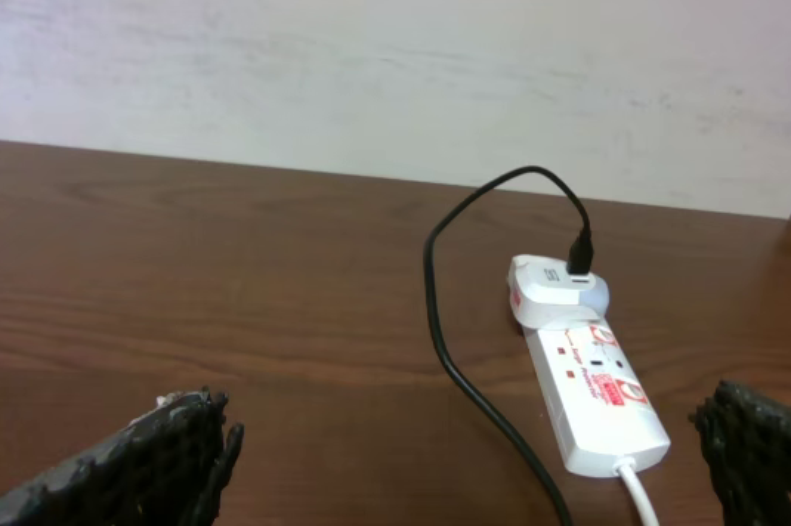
Seen from the wrist camera, the white adapter at pixel column 611, row 435 is offset from the fingertips by 88 millimetres right.
Only counting the approach direction, the white adapter at pixel column 611, row 435 is forward of the fingertip plane by 134 millimetres.
To point right at the white adapter at pixel column 611, row 435, the image-frame shift for the gripper is down.
